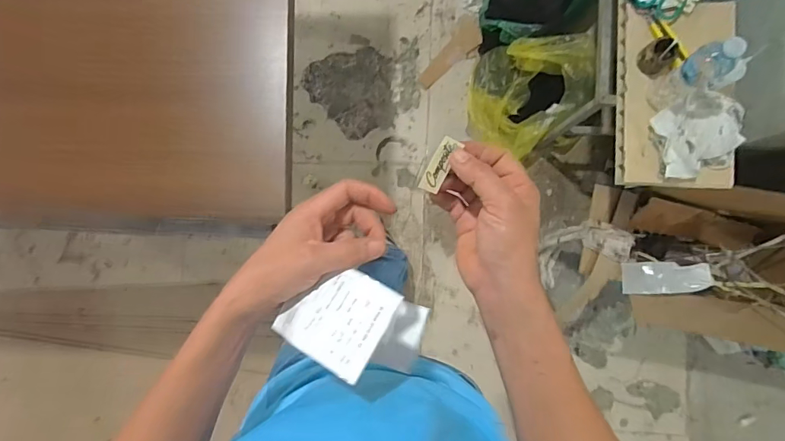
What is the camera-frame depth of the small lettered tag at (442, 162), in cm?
39.4
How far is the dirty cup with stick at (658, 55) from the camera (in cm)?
87.5
